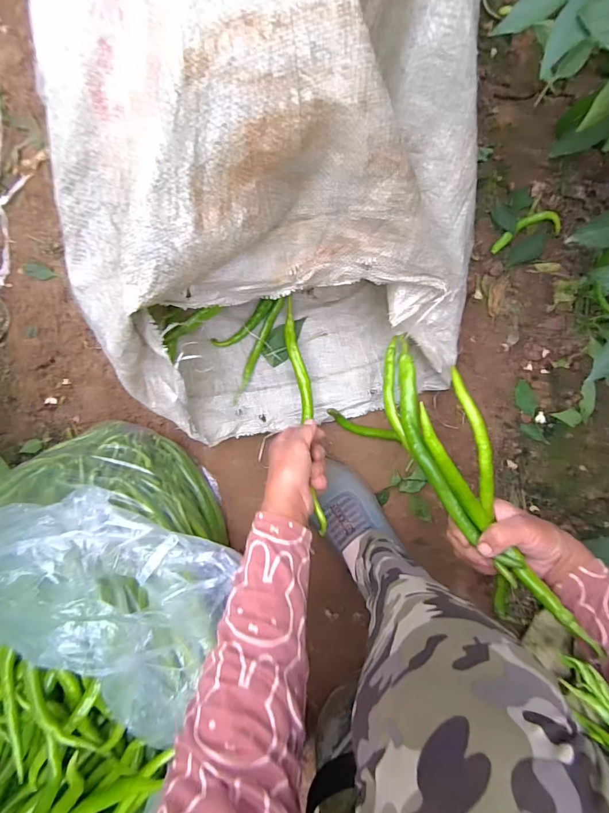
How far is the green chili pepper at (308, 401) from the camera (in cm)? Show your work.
Edges: (287, 300), (326, 526)
True size: about 27.4 cm
Size in the image = sqrt((326 - 287)^2 + (526 - 300)^2) = 229 px
Focal length: about 400 px
Distance = focal length * true size / size in the image = 400 * 27.4 / 229 = 47.9 cm
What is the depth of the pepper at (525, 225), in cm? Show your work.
Edges: (491, 247), (561, 224)
True size: about 11.2 cm
Size in the image = sqrt((561 - 491)^2 + (247 - 224)^2) = 74 px
Distance = focal length * true size / size in the image = 400 * 11.2 / 74 = 60.5 cm
